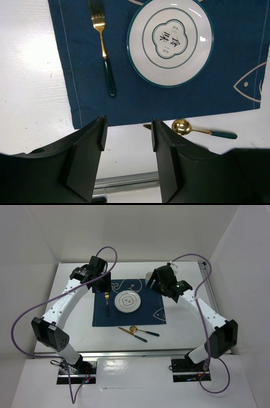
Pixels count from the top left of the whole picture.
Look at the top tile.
- What depth does the camera see the plate at column 170, row 41 at in cm? Answer in a sentence.
- I'd say 34.1 cm.
- Order the point at column 9, row 83 and the spoon at column 181, row 126 by distance to the camera: which is closest? Tell me briefly.
- The point at column 9, row 83.
- Based on this photo, what's the distance between the fork at column 102, row 42 and the plate at column 170, row 41 in cm? Answer in a sentence.
- I'd say 13.7 cm.
- Please tell me the depth of the point at column 172, row 165 as seen from the camera. Report lengths in cm. Answer in a sentence.
- I'd estimate 7.4 cm.
- How far is the point at column 107, row 36 from me, looking through this camera in cm? Tell me briefly.
- Looks like 32.5 cm.
- How far does the fork at column 102, row 42 lie from the point of view of this shot in cm? Tell me briefly.
- Somewhere near 32.6 cm.
- From this vantage point, how far off is the point at column 37, row 56 in cm? Tell me briefly.
- Roughly 32.0 cm.
